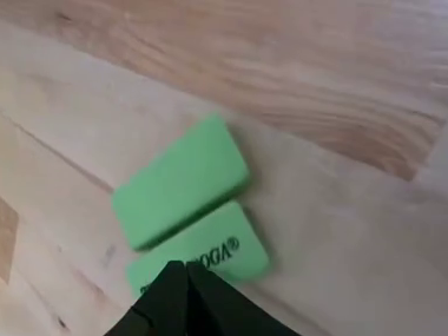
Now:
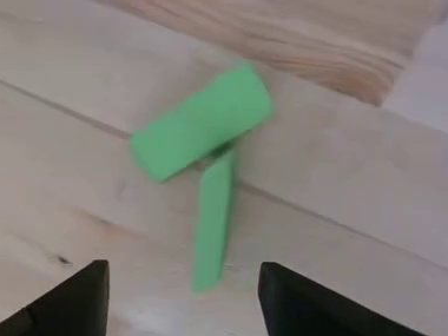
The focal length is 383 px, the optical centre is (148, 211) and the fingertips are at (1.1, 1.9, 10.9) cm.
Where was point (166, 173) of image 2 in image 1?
[140, 241]
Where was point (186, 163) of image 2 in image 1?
[159, 231]
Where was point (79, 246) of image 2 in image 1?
[75, 311]
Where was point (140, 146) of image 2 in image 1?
[121, 205]
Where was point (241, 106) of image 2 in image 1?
[211, 166]
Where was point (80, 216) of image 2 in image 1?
[78, 278]
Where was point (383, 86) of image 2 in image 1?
[417, 152]
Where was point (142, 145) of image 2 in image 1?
[122, 204]
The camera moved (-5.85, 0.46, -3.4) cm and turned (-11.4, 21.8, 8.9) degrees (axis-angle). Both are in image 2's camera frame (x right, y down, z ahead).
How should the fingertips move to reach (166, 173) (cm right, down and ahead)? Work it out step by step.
Same point in image 1: (140, 241)
Lens distortion: small
Corrected for the turn = (140, 241) rotated by (11.4, -21.8, -8.9) degrees = (-16, 176)
Shift in x = -16 - 166 = -182 px
Pixels from centre = -16 - 148 = -164 px
Depth = (focal length · move right - pixels from centre · move ahead) / shift = (383 · (-5.85) - (-164) · (-3.4)) / (-182) = (-2240.55 - 557.6) / (-182) = -2798.15 / (-182) = 15.4 cm
Right of the camera = (x - centre x) · depth / focal length = (166 - 148) · 15.4 / 383 = 0.7 cm
Down from the camera = (y - centre y) · depth / focal length = (173 - 211) · 15.4 / 383 = -1.5 cm
Offset = (right, down, depth) - fingertips = (0.7, -1.5, 15.4) - (1.1, 1.9, 10.9) = (-0.4, -3.4, 4.5) cm
Between the fingers? no
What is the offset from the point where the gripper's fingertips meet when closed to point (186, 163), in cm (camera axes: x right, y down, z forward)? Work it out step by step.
Same point in image 1: (159, 231)
Lens distortion: small
Corrected for the turn = (159, 231) rotated by (11.4, -21.8, -8.9) degrees = (4, 163)
Shift in x = 4 - 186 = -182 px
Pixels from centre = 4 - 148 = -144 px
Depth = (focal length · move right - pixels from centre · move ahead) / shift = (383 · (-5.85) - (-144) · (-3.4)) / (-182) = (-2240.55 - 489.6) / (-182) = -2730.15 / (-182) = 15.0 cm
Right of the camera = (x - centre x) · depth / focal length = (186 - 148) · 15.0 / 383 = 1.5 cm
Down from the camera = (y - centre y) · depth / focal length = (163 - 211) · 15.0 / 383 = -1.9 cm
Offset = (right, down, depth) - fingertips = (1.5, -1.9, 15.0) - (1.1, 1.9, 10.9) = (0.4, -3.8, 4.1) cm
Between the fingers? no
